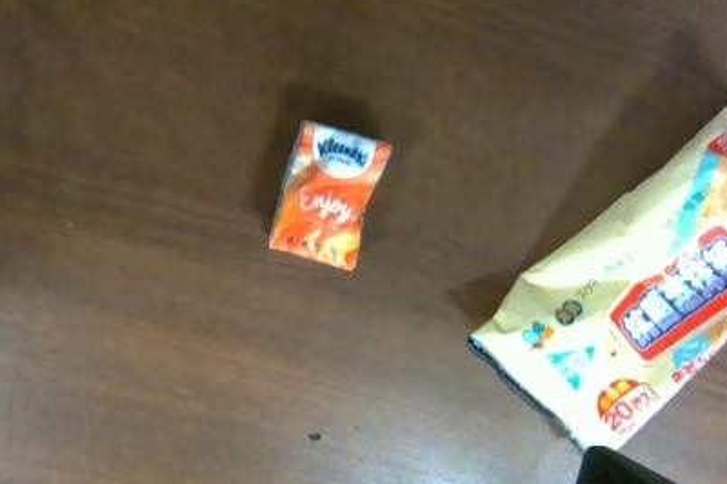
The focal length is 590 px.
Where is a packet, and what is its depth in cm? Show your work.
Pixel: (622, 312)
Opposite edges: (607, 209), (725, 338)
Apparent span = √((725 − 607)² + (338 − 209)²) = 175 px
Actual span ≈ 10.3 cm
Distance = focal length × actual span ÷ apparent span = 590 × 10.3 ÷ 175 = 34.7 cm
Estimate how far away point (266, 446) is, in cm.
38.9
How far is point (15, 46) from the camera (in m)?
0.329
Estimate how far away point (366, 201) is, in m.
0.332
